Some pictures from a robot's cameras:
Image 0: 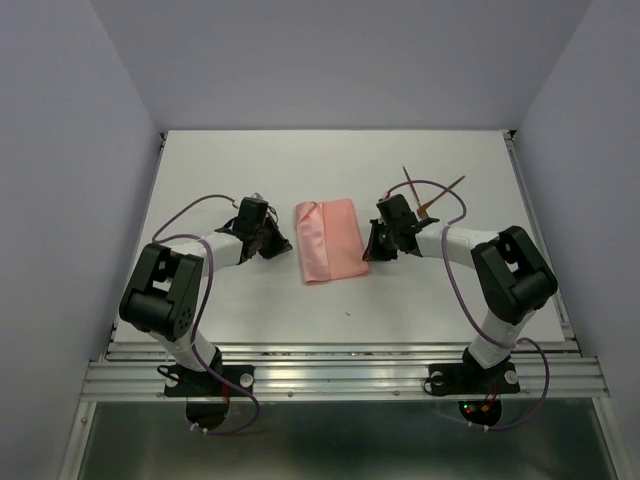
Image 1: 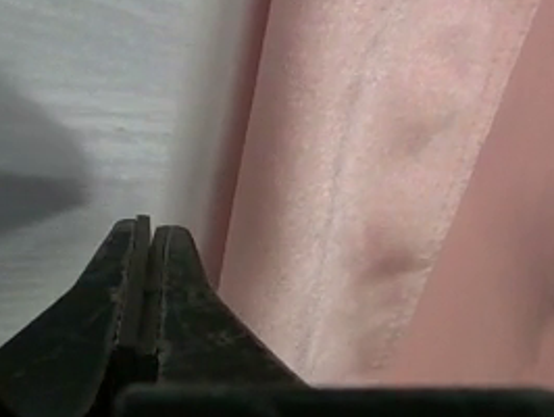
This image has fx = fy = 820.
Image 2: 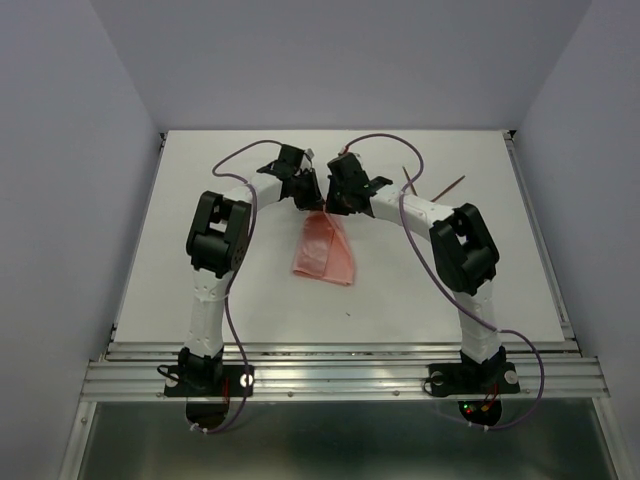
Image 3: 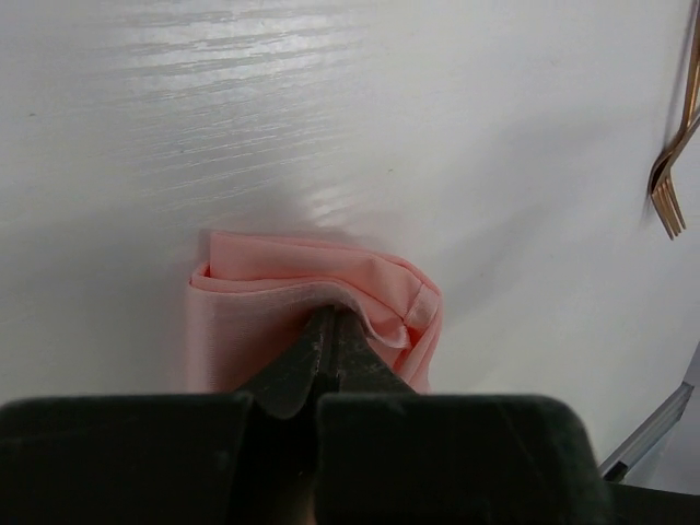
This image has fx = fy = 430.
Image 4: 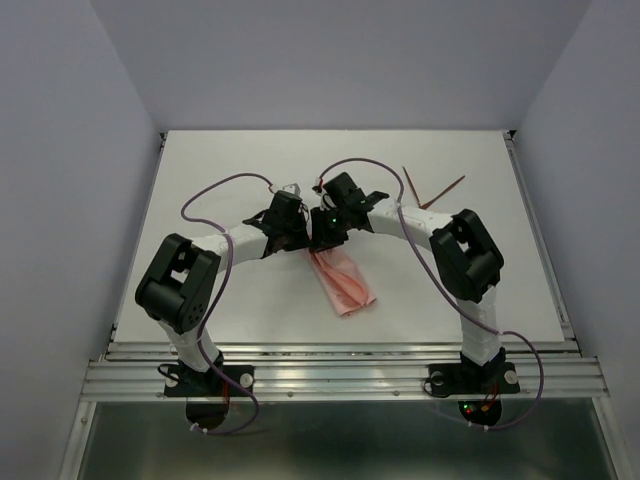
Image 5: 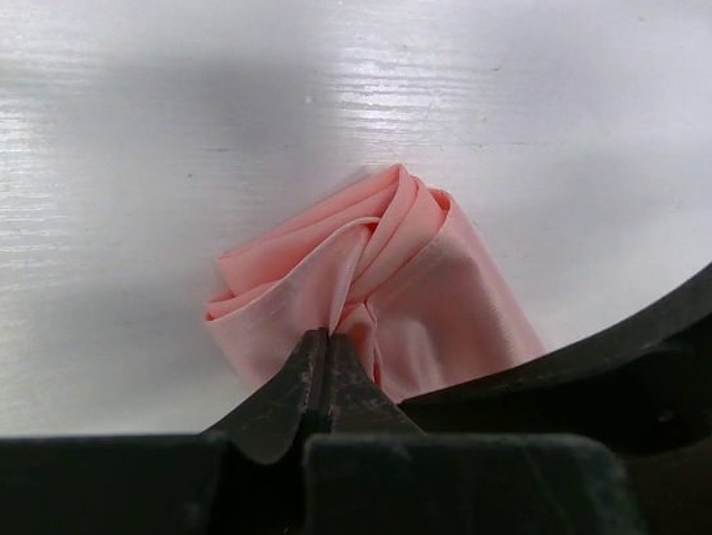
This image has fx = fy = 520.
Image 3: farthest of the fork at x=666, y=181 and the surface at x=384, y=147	The fork at x=666, y=181
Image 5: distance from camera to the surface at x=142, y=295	147 millimetres
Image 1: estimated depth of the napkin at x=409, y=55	176 millimetres
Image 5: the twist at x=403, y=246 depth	158 millimetres
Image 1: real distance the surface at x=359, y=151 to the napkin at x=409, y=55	23 millimetres
